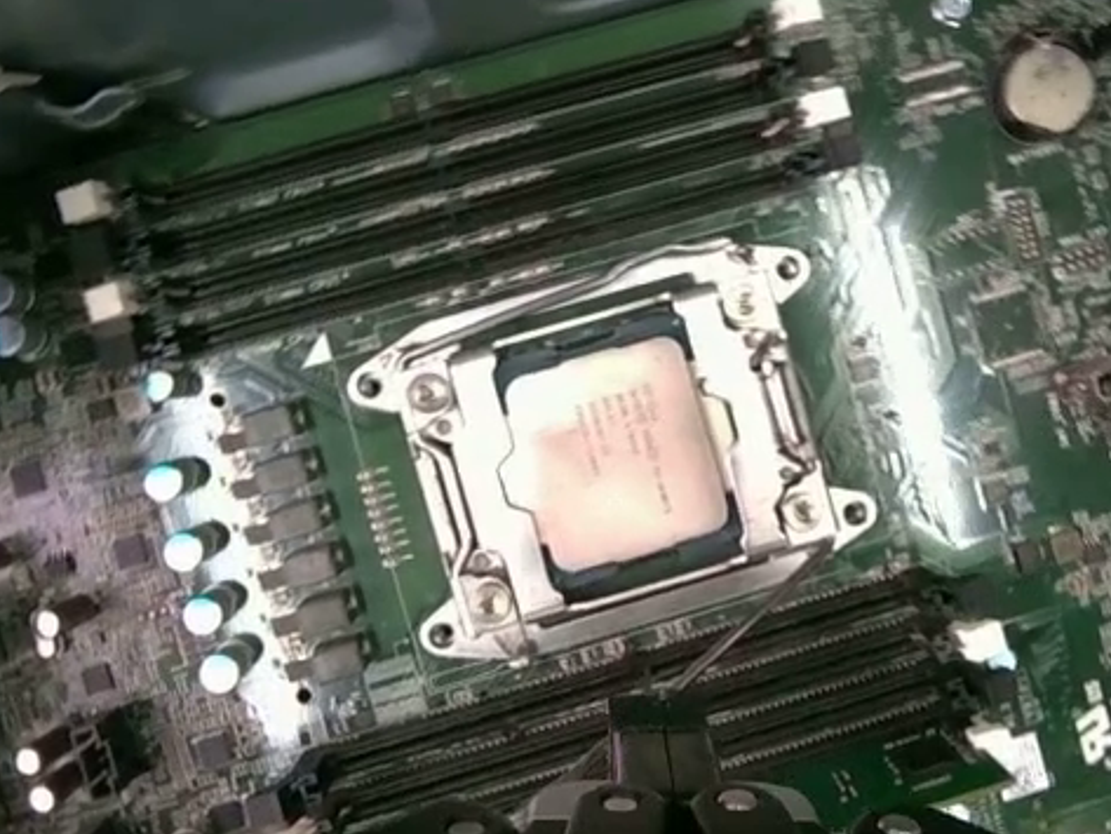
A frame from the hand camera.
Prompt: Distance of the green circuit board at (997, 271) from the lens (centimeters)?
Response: roughly 20.8 centimeters

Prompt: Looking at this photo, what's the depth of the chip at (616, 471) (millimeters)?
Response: roughly 195 millimeters

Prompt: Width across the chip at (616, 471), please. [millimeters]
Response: roughly 44 millimeters

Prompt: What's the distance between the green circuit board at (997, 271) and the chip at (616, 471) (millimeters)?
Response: roughly 97 millimeters

